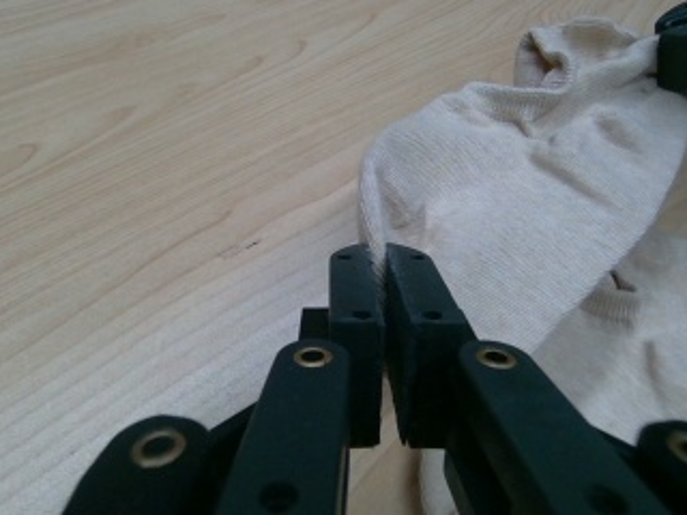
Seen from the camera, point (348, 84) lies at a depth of 10.7 inches.
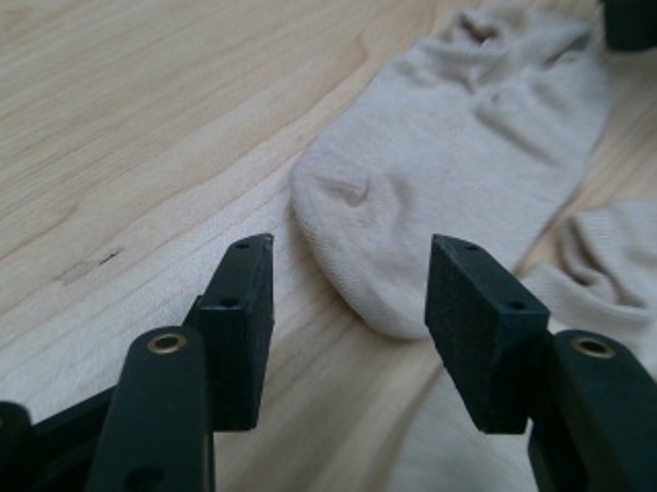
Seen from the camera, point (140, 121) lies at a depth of 6.0 inches.
